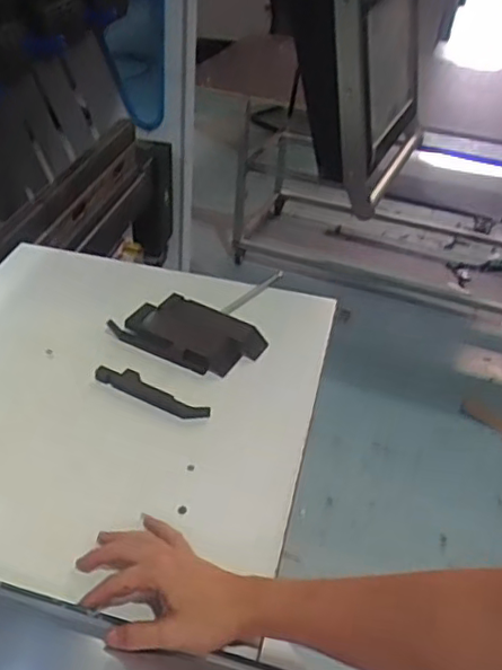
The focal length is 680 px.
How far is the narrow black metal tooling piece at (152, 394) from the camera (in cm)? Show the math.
Edge pixels: (98, 367), (208, 418)
Physical size ≈ 14.3 cm
Size in pixels = √((208 - 98)² + (418 - 367)²) = 121 px
Distance = focal length · physical size / size in pixels = 680 · 14.3 / 121 = 80.4 cm
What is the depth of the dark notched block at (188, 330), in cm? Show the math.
Edge pixels: (107, 322), (268, 345)
Physical size ≈ 21.1 cm
Size in pixels = √((268 - 107)² + (345 - 322)²) = 163 px
Distance = focal length · physical size / size in pixels = 680 · 21.1 / 163 = 88.0 cm
